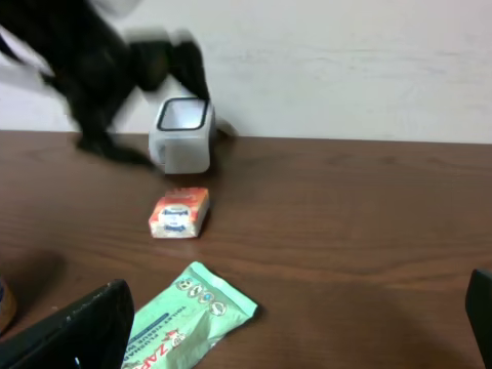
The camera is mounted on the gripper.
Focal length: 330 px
- Say whether the small orange-and-white packet is left of the gripper. (Y/N)
- Y.
- Does the TCP fall short of the small orange-and-white packet after 10cm along its heading? (Y/N)
- Y.
